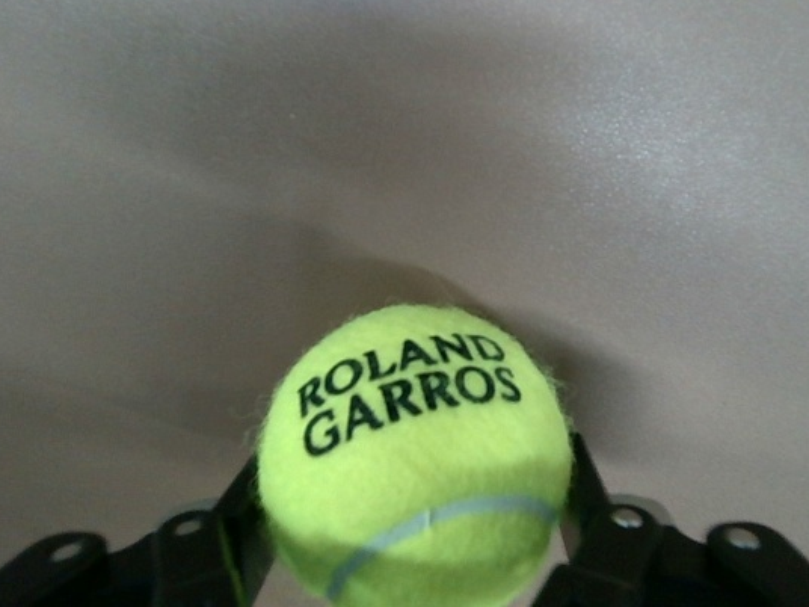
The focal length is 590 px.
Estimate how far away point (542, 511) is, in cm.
11.7
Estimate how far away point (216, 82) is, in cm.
14.3
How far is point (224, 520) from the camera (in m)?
0.117
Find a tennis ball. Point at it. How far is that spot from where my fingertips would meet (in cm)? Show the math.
Where the fingertips would meet: pixel (423, 459), depth ≈ 16.4 cm
Tennis ball: pixel (417, 456), depth ≈ 11.0 cm
Ahead = object depth − fingertip depth = 11.0 − 16.4 = -5.4 cm
Right of the fingertips ≈ 0.2 cm
Down from the fingertips ≈ -2.0 cm
Total distance = √(ahead² + right² + down²) = √((-5.4)² + 0.2² + (-2.0)²) = 5.8 cm
